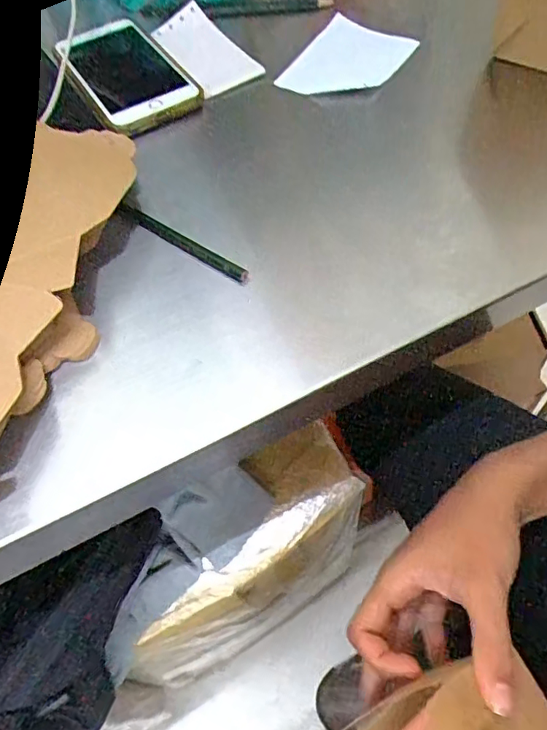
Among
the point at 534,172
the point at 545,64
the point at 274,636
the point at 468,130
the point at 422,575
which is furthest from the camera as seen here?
the point at 274,636

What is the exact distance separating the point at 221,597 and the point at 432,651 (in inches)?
8.42

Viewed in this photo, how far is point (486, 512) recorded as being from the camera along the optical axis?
342 millimetres

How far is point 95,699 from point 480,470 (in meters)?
0.352

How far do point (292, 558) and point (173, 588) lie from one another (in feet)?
0.397

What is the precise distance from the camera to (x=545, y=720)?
30.2 cm

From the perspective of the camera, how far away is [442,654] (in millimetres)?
384

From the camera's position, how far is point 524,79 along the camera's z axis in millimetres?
448

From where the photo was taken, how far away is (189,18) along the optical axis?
1.642ft

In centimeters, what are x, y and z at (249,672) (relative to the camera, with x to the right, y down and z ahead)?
(-4.1, 53.3, 94.9)

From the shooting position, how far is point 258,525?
0.545m

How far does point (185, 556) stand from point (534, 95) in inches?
20.06

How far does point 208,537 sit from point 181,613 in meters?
0.073

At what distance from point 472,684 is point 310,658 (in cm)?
74.7

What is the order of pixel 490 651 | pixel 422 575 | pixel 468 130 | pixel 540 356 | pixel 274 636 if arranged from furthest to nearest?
pixel 274 636 > pixel 540 356 > pixel 468 130 > pixel 422 575 > pixel 490 651

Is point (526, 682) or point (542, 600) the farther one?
point (542, 600)

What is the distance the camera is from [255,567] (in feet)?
1.759

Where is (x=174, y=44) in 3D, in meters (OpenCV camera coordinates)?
(-0.090, -0.291, 0.497)

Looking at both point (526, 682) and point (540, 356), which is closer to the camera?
point (526, 682)

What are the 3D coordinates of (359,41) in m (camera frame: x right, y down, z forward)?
(0.077, -0.286, 0.485)

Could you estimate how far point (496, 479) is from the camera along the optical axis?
35.8cm

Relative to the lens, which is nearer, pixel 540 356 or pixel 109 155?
pixel 109 155

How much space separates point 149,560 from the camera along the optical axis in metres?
0.505
